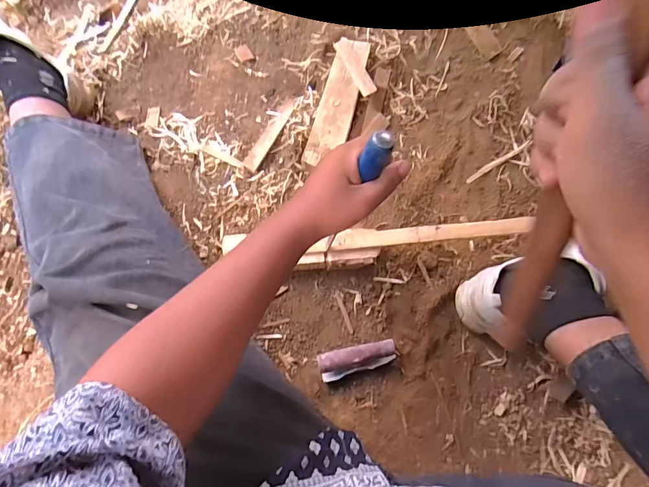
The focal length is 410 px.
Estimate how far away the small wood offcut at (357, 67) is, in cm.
65.8
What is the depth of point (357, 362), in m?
0.531
